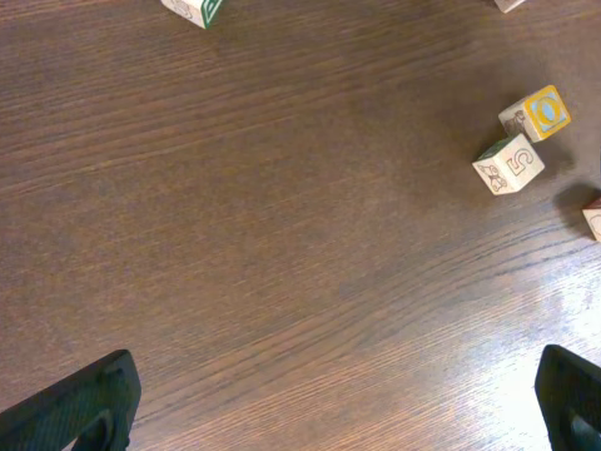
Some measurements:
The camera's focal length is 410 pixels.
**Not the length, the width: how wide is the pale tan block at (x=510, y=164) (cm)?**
Around 4 centimeters.

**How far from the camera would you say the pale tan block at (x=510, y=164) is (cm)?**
Around 28 centimeters.

